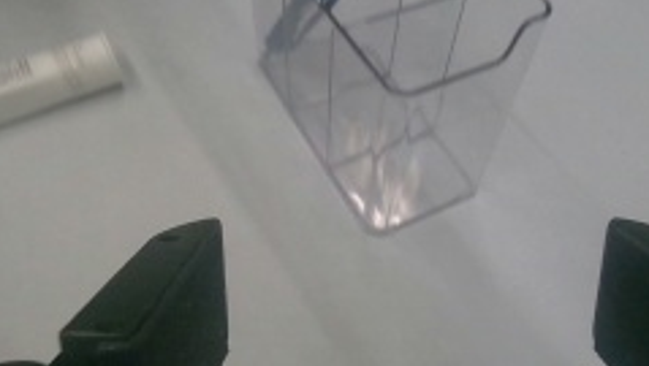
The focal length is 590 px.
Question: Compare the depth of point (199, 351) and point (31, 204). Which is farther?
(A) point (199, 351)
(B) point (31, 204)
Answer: (B) point (31, 204)

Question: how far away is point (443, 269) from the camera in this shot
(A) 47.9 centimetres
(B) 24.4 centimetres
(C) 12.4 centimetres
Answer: (B) 24.4 centimetres

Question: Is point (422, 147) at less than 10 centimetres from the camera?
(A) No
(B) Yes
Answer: (A) No

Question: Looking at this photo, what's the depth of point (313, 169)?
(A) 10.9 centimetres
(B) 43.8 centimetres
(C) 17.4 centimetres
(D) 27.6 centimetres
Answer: (D) 27.6 centimetres

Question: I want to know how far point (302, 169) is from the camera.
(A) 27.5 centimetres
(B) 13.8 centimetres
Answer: (A) 27.5 centimetres

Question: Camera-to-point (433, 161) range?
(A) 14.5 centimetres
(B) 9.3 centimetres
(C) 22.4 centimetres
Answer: (C) 22.4 centimetres

